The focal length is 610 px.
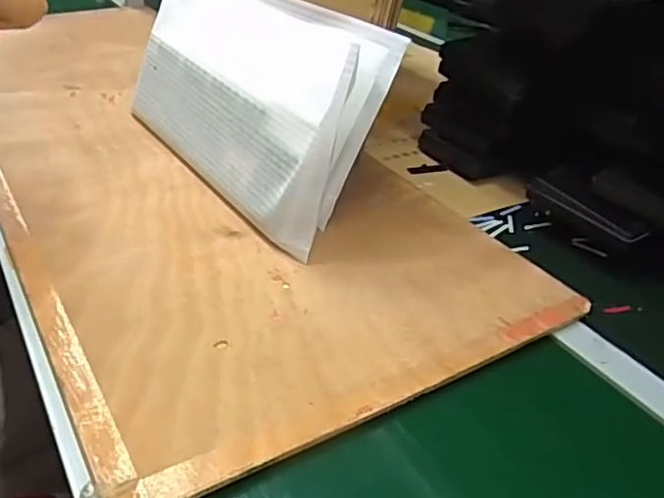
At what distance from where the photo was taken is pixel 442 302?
0.64m

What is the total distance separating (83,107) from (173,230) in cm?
41.9

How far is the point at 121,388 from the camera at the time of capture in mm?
487

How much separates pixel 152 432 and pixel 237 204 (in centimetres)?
33.1

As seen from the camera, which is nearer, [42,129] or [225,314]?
[225,314]

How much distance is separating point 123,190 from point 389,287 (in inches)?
14.68

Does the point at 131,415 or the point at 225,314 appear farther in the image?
the point at 225,314

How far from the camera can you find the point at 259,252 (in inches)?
26.33

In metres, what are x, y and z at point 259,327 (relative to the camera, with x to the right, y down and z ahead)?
(-0.068, 0.074, 0.570)

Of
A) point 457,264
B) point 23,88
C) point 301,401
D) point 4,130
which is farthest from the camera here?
point 23,88

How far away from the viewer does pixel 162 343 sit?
1.779 ft

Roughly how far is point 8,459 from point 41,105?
556 millimetres

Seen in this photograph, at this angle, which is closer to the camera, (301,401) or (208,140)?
(301,401)

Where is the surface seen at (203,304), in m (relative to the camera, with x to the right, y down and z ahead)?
(-0.126, 0.054, 0.592)

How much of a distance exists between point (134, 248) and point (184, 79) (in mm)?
279

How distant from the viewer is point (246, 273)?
2.094 feet

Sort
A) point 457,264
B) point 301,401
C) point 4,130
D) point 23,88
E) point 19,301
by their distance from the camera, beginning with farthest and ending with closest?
point 23,88 > point 4,130 > point 457,264 > point 19,301 > point 301,401

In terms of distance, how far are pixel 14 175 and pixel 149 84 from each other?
0.793 ft

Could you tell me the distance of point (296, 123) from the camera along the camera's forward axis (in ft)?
2.12

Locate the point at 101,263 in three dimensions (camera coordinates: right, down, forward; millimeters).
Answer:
(-246, 15, 636)

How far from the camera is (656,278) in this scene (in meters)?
0.67

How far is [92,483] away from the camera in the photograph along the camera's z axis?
0.42m

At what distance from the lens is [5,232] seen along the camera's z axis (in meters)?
0.67
